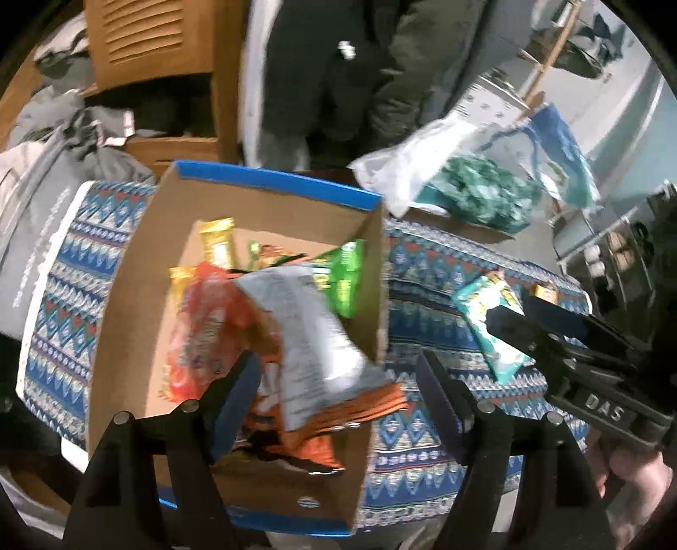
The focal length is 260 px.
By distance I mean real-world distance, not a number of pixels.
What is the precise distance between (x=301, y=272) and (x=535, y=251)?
1341 mm

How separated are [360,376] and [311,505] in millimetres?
157

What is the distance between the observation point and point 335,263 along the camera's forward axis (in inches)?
10.26

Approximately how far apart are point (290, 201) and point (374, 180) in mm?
263

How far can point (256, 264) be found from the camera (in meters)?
0.28

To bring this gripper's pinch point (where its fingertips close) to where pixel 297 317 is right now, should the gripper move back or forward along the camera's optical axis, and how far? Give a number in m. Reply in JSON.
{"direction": "forward", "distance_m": 0.036}

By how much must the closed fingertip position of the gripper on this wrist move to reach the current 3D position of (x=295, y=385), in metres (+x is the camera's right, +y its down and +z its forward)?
(-0.024, 0.023, 0.012)

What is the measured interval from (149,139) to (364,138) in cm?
63.4

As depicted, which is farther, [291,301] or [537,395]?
[537,395]

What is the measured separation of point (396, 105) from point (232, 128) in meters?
0.46

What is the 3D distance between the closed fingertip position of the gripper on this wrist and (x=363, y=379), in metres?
0.03

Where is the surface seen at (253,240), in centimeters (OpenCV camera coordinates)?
(-10.1, -5.4, 30.0)

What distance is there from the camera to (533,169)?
365 millimetres

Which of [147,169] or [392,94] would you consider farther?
[147,169]

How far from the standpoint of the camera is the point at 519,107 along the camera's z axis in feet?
1.47

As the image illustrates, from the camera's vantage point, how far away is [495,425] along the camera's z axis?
2.38 inches

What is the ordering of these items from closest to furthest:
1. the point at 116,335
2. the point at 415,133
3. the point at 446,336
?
the point at 116,335, the point at 446,336, the point at 415,133

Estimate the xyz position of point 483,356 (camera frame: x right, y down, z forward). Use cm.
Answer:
(22.0, 10.7, 33.5)

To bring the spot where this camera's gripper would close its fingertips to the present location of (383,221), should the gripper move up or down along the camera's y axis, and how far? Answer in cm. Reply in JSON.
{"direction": "up", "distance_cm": 9.3}

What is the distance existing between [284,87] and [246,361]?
46.3 centimetres

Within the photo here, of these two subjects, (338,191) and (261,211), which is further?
(261,211)

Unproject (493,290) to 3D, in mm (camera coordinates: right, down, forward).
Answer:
(228, 7, 328)

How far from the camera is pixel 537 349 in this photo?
0.388 feet

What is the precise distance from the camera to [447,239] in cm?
36.4

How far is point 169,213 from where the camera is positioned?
0.764ft

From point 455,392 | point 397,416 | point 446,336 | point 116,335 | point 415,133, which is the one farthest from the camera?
point 415,133

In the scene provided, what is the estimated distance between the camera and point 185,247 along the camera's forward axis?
0.29m
